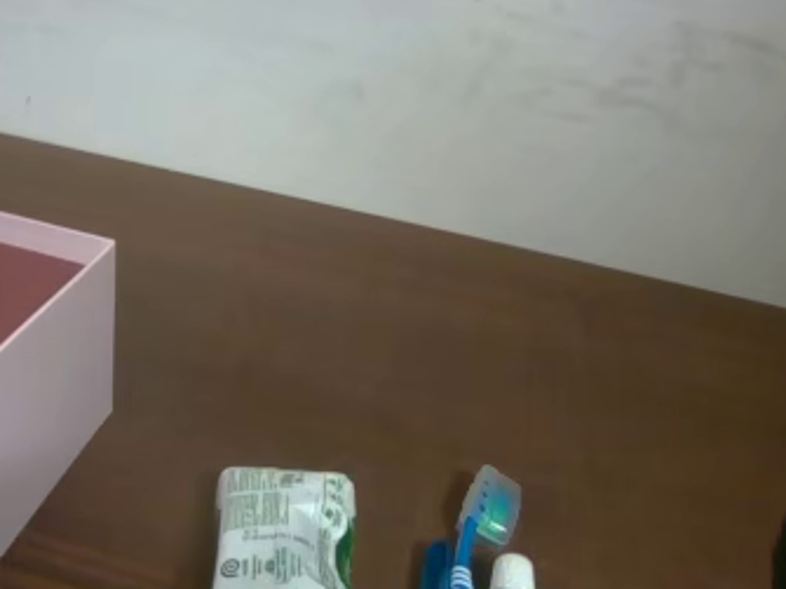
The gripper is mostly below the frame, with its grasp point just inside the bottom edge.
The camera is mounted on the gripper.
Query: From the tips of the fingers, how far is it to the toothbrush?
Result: around 26.3 cm
